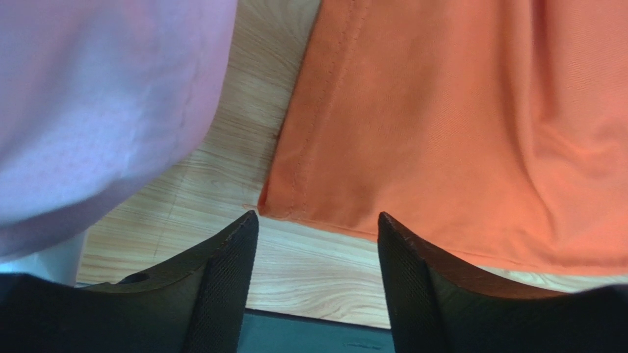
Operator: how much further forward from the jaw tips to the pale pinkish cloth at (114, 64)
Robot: 1.5 centimeters
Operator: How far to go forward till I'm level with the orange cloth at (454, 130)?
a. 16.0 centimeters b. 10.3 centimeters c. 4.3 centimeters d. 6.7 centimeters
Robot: c
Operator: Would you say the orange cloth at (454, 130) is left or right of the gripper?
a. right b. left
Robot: a
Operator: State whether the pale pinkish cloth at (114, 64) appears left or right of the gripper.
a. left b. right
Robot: a
